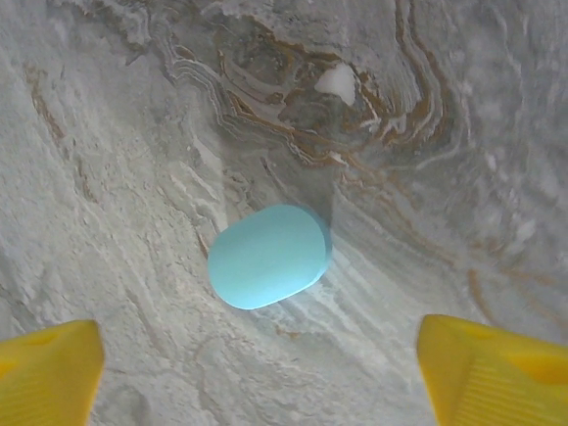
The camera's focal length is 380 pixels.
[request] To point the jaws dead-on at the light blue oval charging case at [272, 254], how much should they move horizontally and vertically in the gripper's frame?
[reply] right by 7 mm, down by 27 mm
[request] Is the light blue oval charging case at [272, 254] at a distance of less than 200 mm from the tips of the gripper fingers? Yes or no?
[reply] yes
